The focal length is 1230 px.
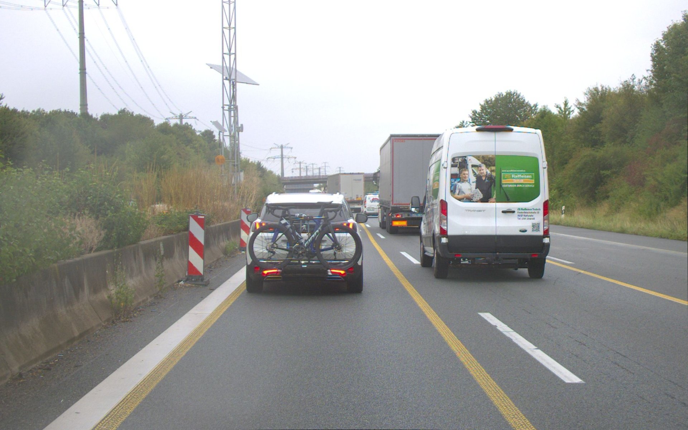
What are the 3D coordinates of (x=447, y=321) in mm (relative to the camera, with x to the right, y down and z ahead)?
(1295, 1347, 14993)

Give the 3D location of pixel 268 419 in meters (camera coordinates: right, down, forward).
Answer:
(-0.50, 1.42, 8.45)

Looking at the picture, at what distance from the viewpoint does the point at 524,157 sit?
70.0ft

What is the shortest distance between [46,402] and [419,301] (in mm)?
9313

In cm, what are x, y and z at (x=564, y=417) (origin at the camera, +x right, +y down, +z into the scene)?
(153, 142, 847)

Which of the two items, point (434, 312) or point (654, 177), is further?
point (654, 177)

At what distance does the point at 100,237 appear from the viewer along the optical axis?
1539 cm

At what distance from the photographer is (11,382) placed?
968 cm

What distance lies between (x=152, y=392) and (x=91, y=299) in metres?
4.42

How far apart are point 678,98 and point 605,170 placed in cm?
699

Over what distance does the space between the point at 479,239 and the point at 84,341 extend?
1020 cm

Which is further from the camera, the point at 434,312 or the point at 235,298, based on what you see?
the point at 235,298

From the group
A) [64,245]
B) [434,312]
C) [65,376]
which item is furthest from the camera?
[434,312]

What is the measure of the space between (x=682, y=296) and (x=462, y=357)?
8.00 meters

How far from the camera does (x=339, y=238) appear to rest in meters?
18.2

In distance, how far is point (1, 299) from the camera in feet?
33.3

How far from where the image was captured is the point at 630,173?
76705 mm

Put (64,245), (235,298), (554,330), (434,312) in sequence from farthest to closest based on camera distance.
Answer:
(235,298), (434,312), (554,330), (64,245)

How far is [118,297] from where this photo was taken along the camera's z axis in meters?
14.7

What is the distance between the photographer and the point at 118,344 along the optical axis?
12569mm

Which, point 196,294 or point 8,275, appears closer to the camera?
point 8,275

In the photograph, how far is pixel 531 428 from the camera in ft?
26.7

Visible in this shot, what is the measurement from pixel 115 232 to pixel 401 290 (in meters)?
5.52
